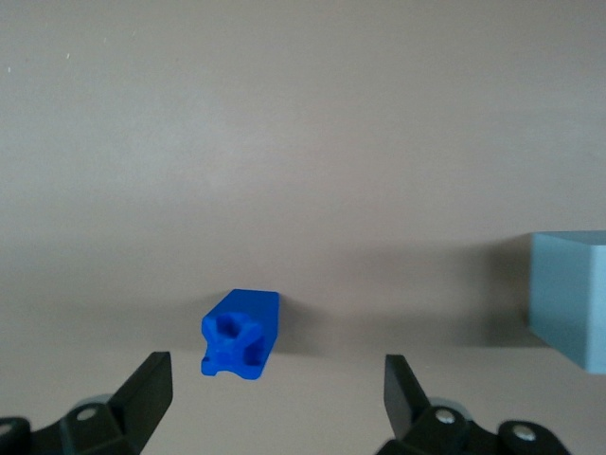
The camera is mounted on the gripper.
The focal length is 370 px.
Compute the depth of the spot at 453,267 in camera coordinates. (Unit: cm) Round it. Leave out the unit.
33

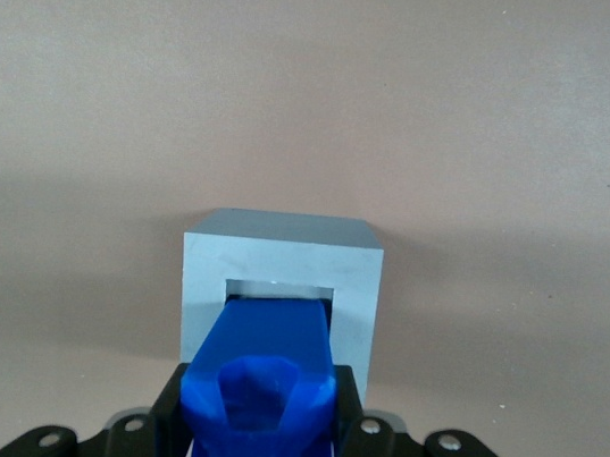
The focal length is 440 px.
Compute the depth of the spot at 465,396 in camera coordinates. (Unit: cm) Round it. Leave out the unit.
30

